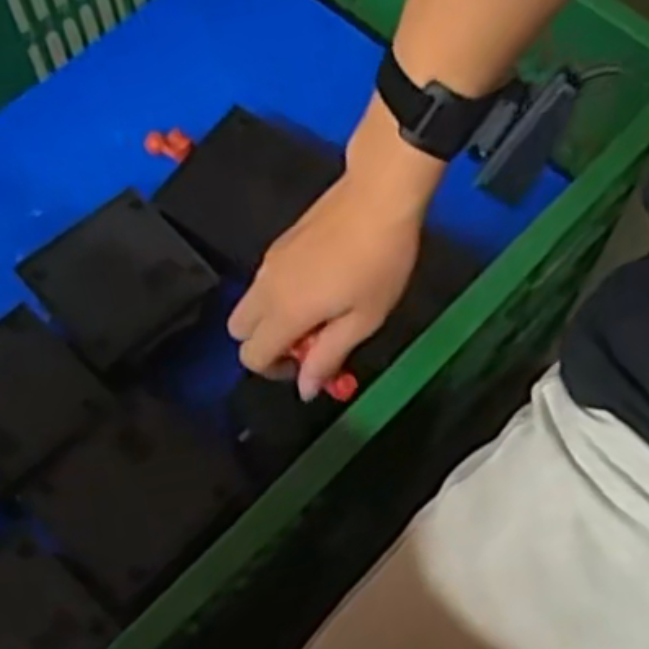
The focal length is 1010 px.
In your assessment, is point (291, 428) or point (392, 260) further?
point (291, 428)

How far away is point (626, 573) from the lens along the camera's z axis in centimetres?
38.8

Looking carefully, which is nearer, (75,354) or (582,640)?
(582,640)

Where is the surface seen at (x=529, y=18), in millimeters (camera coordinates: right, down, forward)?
(92, -137, 465)

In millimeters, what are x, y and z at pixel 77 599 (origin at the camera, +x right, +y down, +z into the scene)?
(-149, 166, 599)

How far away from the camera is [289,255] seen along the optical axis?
0.55 metres

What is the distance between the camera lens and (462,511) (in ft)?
1.45

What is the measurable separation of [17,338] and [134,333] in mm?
82

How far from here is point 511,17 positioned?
0.46 meters

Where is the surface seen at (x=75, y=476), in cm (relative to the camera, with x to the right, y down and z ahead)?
(-16.2, 9.9, 64.8)

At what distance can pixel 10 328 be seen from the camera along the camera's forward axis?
27.39 inches

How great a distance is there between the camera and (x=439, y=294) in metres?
0.73

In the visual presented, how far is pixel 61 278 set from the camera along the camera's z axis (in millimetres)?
719

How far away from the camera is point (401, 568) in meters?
0.43

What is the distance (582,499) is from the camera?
1.328ft

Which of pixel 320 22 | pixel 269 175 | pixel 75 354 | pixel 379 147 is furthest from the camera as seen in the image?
pixel 320 22

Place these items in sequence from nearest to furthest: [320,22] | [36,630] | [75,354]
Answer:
1. [36,630]
2. [75,354]
3. [320,22]

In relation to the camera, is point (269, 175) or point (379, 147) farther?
point (269, 175)

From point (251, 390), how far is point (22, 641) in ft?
0.66

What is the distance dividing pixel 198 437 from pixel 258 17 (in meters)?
0.42

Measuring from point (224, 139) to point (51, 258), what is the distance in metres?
0.16

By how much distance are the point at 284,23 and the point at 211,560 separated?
0.54m

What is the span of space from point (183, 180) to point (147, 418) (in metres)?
0.20
